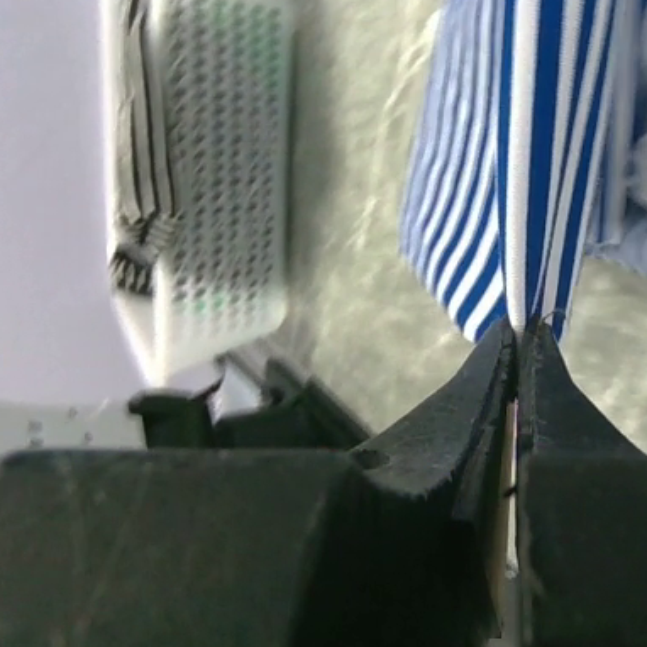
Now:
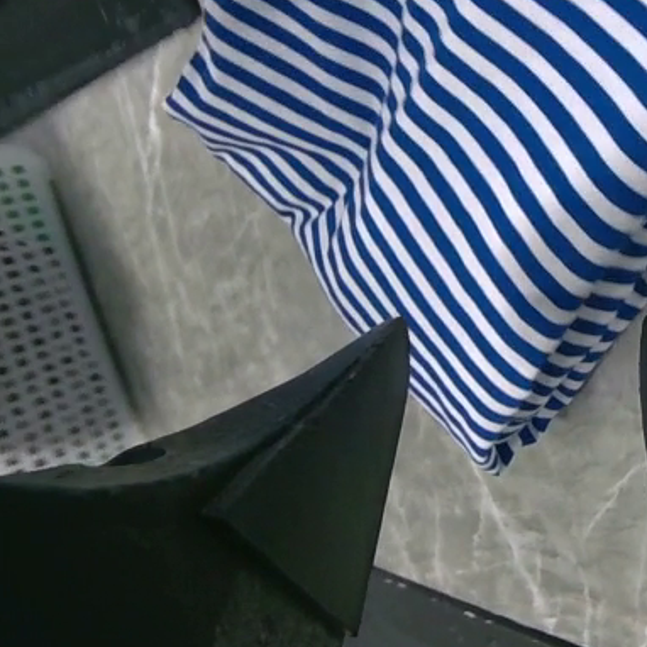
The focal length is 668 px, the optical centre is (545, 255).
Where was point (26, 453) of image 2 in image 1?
[193, 279]
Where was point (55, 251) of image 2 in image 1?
[277, 100]
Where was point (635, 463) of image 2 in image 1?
out of view
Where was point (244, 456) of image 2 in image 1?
on the gripper
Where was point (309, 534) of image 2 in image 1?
on the gripper
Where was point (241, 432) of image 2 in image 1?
on the gripper
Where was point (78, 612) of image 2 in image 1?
on the gripper
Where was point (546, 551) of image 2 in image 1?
out of view
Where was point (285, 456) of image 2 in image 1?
on the gripper
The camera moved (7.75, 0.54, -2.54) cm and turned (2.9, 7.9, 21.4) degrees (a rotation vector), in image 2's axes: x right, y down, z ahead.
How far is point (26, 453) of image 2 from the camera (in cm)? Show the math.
In image 1: (193, 279)
Lens distortion: too large to triangulate
Estimated depth ≈ 47.2 cm
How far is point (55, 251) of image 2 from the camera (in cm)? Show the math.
In image 1: (277, 100)
Lens distortion: too large to triangulate
Estimated depth ≈ 50.4 cm
